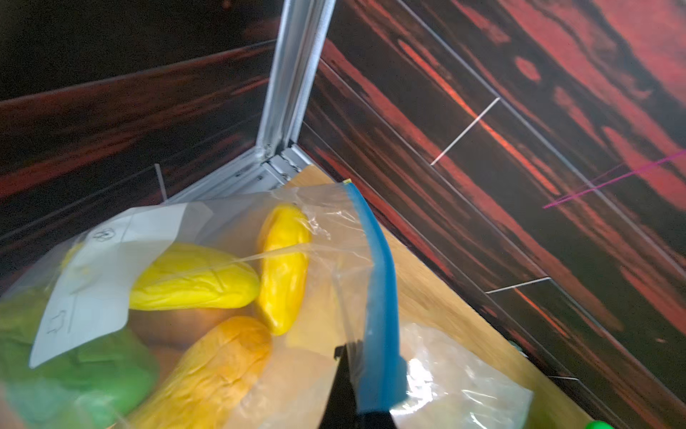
| depth to the point at (442, 21) | 22.7 centimeters |
| the point at (366, 69) depth (from camera) | 28.8 centimeters |
| Euclidean the point at (442, 21)–the point at (519, 219) | 22.6 centimeters |
| greater camera distance (the point at (124, 148), the point at (519, 219)) | the point at (519, 219) |
| the point at (165, 47) depth from viewpoint | 21.8 centimeters |
